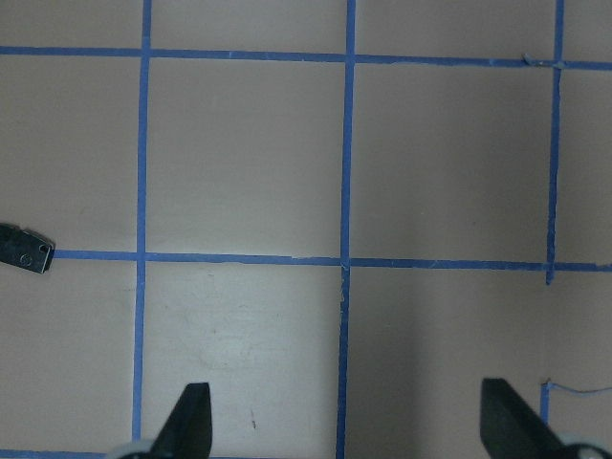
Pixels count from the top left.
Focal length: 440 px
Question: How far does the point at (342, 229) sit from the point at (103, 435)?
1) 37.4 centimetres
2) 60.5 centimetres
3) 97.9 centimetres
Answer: 1

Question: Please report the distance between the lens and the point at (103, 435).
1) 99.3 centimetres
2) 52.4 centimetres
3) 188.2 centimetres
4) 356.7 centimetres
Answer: 2

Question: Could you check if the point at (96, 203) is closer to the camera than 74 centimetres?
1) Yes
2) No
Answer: 1

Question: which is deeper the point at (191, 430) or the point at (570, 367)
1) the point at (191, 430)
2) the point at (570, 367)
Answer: 2

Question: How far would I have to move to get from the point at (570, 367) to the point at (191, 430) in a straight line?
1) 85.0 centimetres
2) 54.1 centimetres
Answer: 2

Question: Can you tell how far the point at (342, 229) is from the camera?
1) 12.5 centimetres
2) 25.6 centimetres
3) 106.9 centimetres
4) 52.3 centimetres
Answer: 4

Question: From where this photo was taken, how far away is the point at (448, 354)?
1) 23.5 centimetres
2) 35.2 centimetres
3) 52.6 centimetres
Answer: 3

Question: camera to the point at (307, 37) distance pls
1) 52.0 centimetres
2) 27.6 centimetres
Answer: 1

